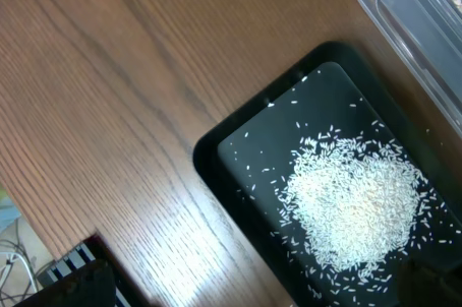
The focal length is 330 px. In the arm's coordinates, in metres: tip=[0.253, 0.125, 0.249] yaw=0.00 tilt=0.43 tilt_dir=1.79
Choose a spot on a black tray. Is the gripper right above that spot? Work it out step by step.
Black tray: pixel (328, 93)
Where the gripper would land: (274, 180)
Gap right in the image ≈ 0.054 m
Gap up in the image ≈ 0.093 m
Image right, in the arm's axes = (cos(yaw), sin(yaw)) = (cos(0.00), sin(0.00)) = (1.000, 0.000)
Image up, in the arm's axes = (-sin(yaw), cos(yaw)) = (0.000, 1.000)
Move = gap right × image right + gap up × image up = 0.054 × (1.000, 0.000) + 0.093 × (0.000, 1.000) = (0.054, 0.093) m
Target = tip + move = (0.253, 0.125) + (0.054, 0.093) = (0.307, 0.218) m
Distance to move = √(0.054² + 0.093²) = 0.108 m
Lined up (within 0.02 m)? 0.108 ≥ 0.02, so no
